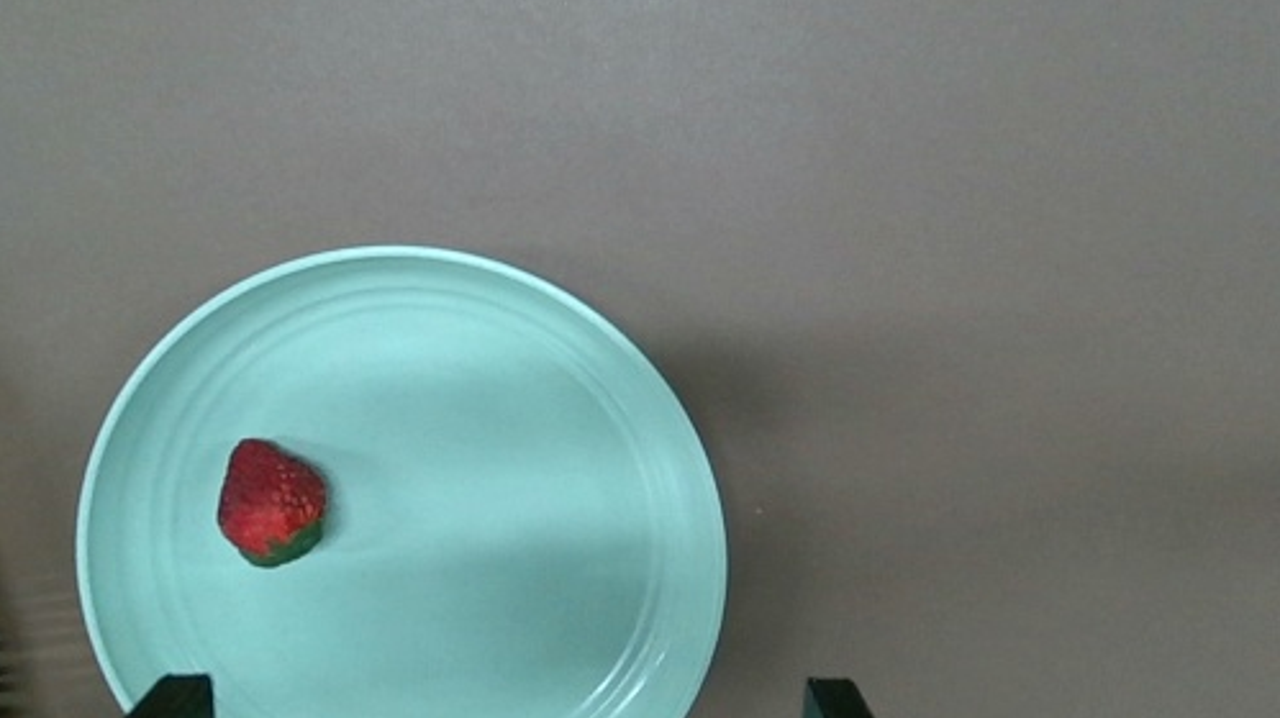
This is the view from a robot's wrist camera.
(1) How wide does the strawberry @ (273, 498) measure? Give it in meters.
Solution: Something like 0.030 meters.
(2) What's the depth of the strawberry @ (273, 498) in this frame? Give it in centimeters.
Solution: Estimated at 29.5 centimeters.
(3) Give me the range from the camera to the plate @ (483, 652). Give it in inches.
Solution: Maybe 12.9 inches.
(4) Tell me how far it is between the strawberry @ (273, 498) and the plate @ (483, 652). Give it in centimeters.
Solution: Around 8.8 centimeters.
